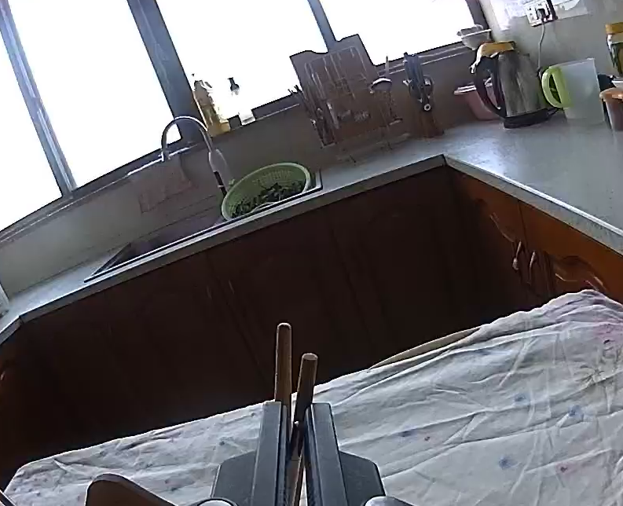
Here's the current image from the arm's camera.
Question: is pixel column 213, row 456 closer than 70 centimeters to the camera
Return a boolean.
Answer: true

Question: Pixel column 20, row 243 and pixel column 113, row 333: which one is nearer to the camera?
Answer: Pixel column 113, row 333 is the nearer one.

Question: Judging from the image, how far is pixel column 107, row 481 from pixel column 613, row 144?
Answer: Looks like 100 centimeters.

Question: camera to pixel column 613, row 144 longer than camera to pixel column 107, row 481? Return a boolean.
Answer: true

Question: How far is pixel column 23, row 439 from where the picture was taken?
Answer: About 121 centimeters from the camera.

